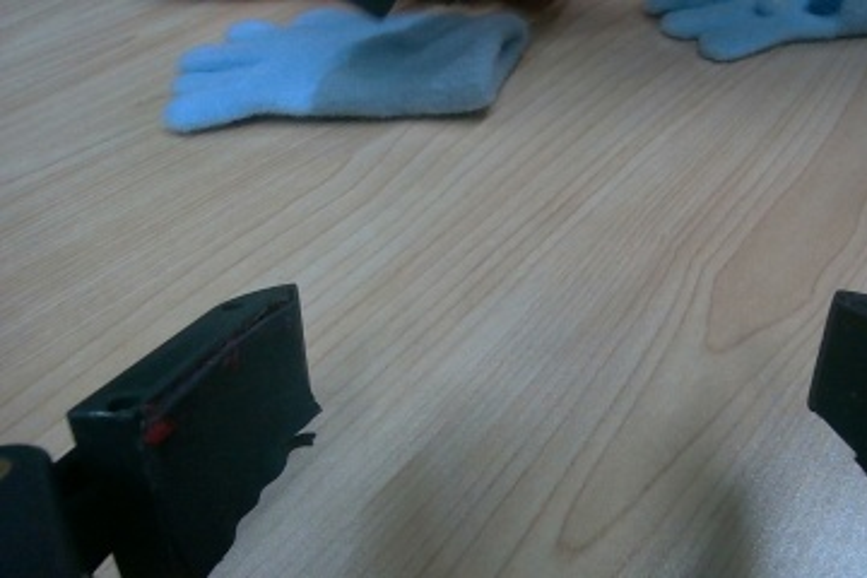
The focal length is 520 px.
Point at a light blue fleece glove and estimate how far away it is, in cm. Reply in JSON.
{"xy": [420, 63], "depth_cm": 18.7}
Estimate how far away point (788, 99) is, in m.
0.189
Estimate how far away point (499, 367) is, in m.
0.127
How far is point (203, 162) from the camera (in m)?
0.181
